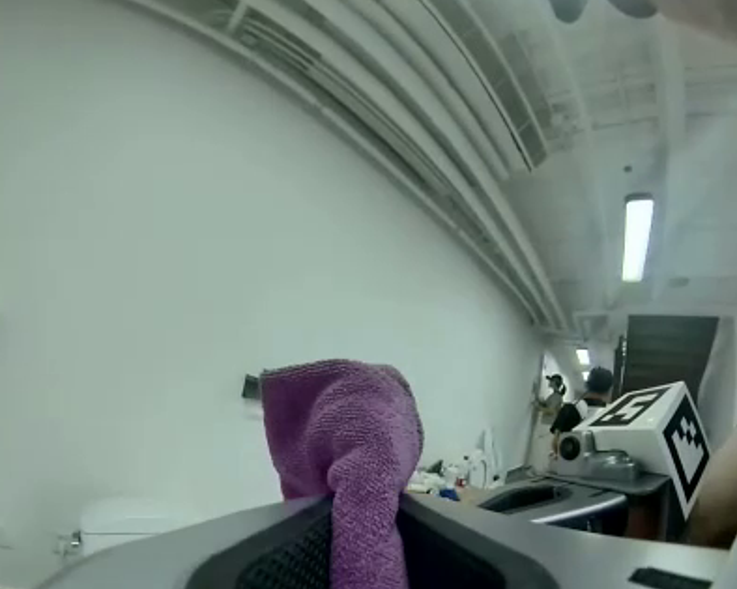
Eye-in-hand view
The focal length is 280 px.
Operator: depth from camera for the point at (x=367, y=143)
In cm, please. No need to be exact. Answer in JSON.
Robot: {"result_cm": 160}
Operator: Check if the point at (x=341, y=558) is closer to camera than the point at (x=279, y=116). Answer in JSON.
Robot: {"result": true}
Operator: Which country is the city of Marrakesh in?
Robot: Marrakesh is in Morocco.
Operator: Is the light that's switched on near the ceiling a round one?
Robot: No, it's a long rectangle.
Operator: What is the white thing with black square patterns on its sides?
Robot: It's a white box or cube with black-and-white markers printed on its faces.
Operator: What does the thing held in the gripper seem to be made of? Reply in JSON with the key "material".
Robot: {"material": "fabric"}
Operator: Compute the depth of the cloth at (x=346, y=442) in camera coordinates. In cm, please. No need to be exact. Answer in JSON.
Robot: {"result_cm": 10}
